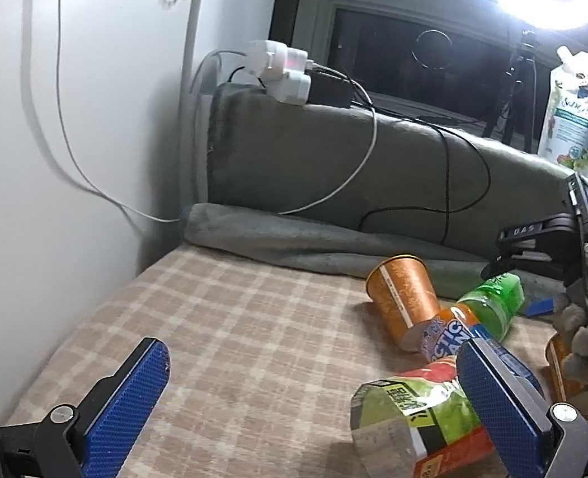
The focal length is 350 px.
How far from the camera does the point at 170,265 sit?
1.296ft

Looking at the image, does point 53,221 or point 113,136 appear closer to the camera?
point 53,221

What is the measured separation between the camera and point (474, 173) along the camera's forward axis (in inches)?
14.80

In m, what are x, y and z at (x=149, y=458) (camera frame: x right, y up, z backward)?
(-0.099, -0.146, -0.182)

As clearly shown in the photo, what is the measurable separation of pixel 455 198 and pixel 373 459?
1.055ft

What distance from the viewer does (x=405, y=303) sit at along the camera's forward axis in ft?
1.002

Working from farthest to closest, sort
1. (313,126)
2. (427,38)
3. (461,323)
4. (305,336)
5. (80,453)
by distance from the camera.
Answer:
(427,38) > (313,126) > (305,336) > (461,323) > (80,453)

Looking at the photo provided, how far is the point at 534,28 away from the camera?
0.360m

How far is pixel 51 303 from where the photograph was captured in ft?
0.934

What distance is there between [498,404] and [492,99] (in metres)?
1.235

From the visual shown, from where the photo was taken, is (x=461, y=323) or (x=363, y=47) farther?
(x=363, y=47)

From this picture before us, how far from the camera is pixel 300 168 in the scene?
437mm

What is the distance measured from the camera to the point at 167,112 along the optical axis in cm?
42.4

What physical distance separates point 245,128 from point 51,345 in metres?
0.352

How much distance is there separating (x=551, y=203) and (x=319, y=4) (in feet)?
3.165

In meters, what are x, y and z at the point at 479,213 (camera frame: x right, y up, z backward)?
(0.236, 0.033, -0.393)

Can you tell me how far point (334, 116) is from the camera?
1.314ft

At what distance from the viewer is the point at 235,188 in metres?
0.469

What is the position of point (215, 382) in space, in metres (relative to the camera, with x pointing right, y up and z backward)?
(-0.064, -0.115, -0.255)

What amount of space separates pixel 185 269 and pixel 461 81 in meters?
1.085

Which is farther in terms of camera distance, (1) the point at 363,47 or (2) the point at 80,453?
(1) the point at 363,47

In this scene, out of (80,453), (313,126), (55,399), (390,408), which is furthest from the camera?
(313,126)

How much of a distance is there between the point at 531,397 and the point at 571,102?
1.915ft
